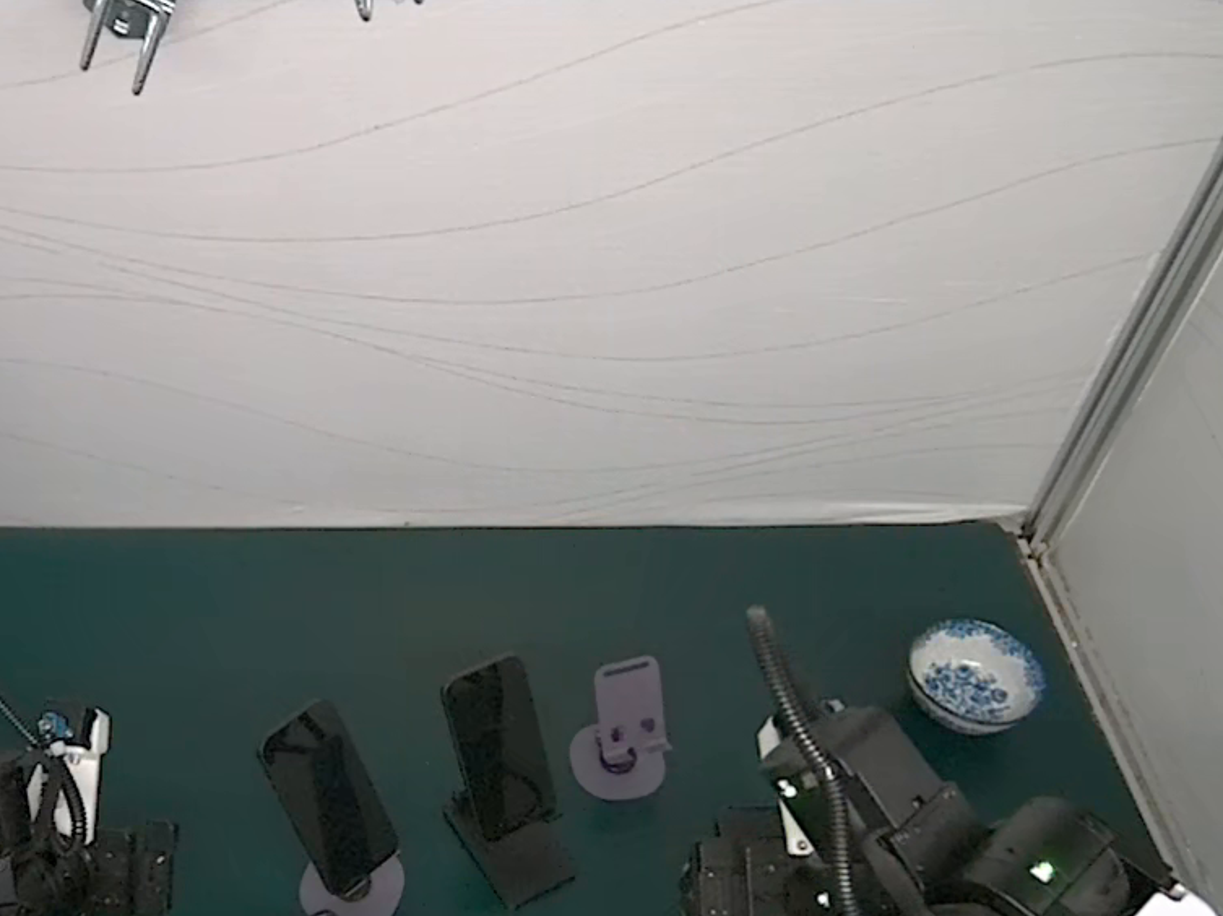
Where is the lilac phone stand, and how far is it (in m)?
(622, 756), 1.007 m
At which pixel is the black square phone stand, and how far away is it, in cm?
(522, 853), 99.3 cm
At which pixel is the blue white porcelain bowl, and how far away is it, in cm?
(967, 676), 111.0 cm
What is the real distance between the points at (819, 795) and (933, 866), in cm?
5.9
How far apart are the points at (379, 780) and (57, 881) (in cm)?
26.5
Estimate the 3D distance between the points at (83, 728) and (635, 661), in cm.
44.6
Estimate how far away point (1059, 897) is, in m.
0.498
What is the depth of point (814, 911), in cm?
64.2
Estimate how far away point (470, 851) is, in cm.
100.1
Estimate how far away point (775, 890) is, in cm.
67.0
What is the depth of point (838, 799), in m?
0.570
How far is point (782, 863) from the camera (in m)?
0.673
